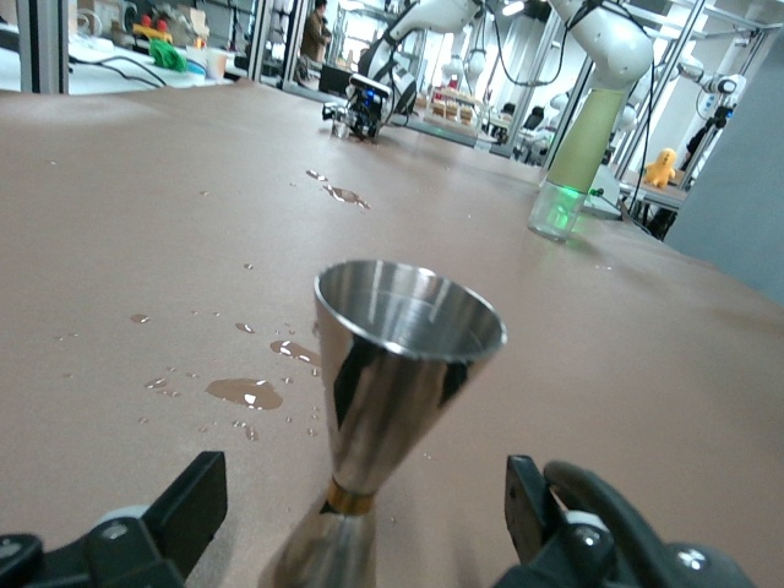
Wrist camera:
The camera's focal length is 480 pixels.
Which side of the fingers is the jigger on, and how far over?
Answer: 1.4 cm to the right
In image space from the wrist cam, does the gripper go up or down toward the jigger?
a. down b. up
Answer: b.
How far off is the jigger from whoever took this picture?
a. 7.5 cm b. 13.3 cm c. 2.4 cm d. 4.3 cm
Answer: b.
